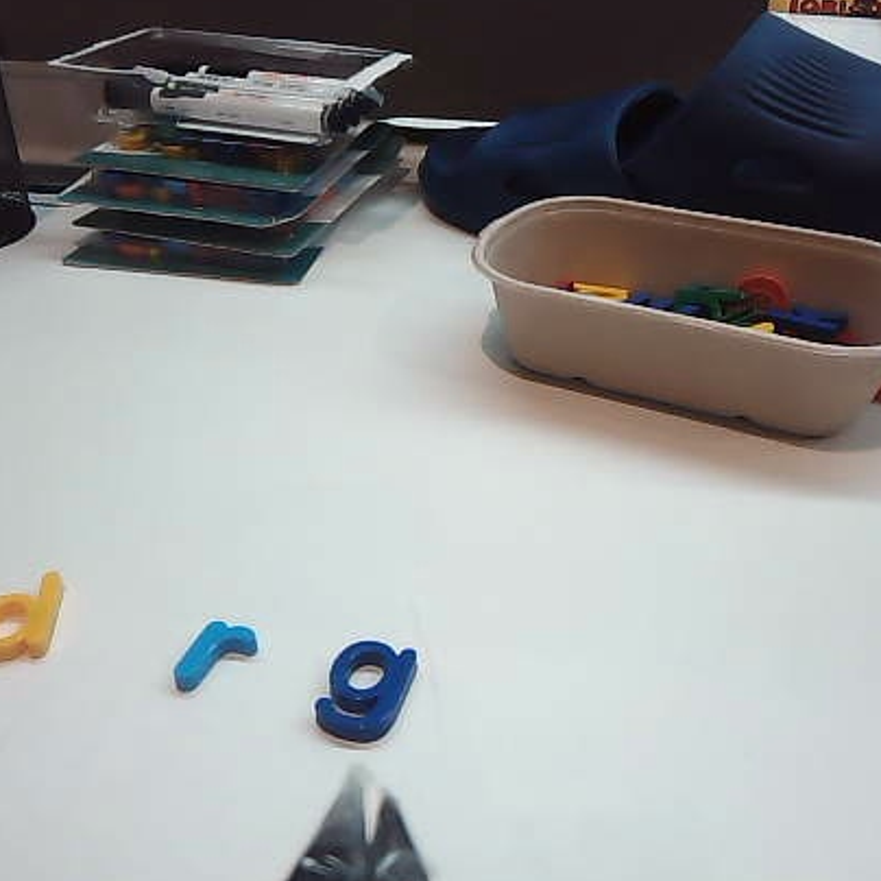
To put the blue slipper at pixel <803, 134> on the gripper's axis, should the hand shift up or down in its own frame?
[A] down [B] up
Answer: A
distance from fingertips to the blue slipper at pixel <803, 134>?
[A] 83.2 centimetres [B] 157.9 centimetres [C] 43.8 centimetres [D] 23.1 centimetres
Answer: C
